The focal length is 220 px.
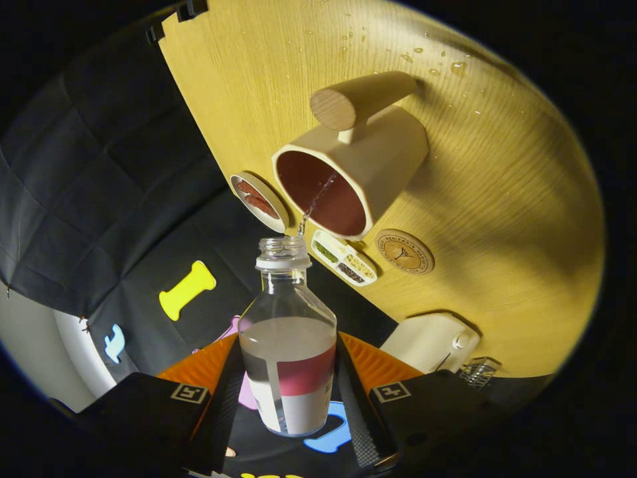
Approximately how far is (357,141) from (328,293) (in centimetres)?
67.5

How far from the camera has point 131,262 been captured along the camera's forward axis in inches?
34.10

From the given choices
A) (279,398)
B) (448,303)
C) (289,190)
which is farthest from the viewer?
(448,303)

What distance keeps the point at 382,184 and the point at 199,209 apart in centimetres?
112.5

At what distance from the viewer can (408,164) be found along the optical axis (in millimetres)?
107

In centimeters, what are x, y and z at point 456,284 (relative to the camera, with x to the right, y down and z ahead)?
(18.5, 6.5, 24.1)

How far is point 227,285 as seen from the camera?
76.5cm

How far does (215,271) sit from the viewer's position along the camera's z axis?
0.802 meters

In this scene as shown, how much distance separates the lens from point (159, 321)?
27.69 inches

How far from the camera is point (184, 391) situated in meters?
0.053

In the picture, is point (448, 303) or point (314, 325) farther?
point (448, 303)

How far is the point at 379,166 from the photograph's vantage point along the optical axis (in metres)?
0.092

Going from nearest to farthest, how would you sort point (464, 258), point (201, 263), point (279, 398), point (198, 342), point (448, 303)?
point (279, 398) < point (464, 258) < point (448, 303) < point (198, 342) < point (201, 263)

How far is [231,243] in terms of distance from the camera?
2.829 feet

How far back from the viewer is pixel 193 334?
2.200ft

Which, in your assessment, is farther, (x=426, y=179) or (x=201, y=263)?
(x=201, y=263)

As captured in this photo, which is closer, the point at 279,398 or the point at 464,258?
the point at 279,398

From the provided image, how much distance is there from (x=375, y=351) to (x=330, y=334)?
0.099 ft

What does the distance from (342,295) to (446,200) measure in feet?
1.962

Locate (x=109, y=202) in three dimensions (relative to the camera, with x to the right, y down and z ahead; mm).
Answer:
(-935, -209, 631)

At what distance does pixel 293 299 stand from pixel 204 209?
42.02 inches

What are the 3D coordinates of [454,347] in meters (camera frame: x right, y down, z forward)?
(0.238, 0.203, 0.269)

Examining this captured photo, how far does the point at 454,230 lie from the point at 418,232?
52 millimetres
